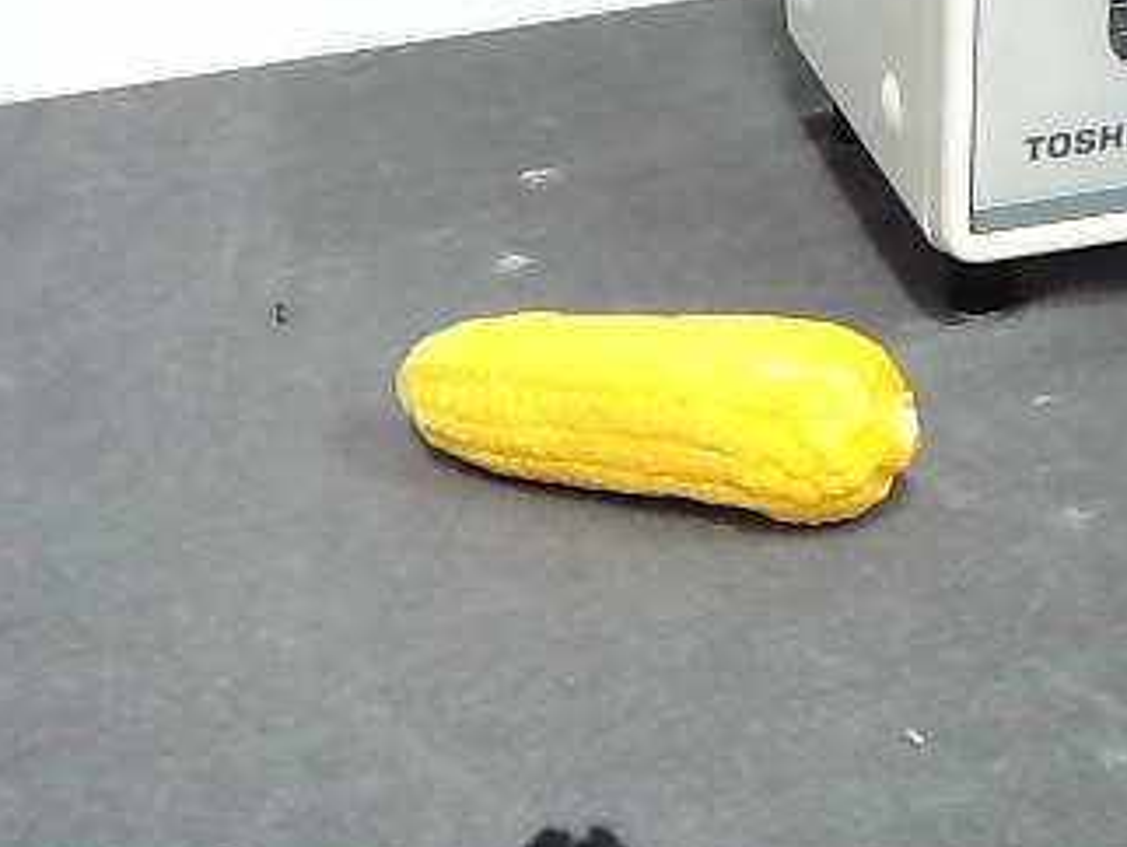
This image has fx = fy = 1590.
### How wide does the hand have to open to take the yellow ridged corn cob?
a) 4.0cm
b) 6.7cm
a

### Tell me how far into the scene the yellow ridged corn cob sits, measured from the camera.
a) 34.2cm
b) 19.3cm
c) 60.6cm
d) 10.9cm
a

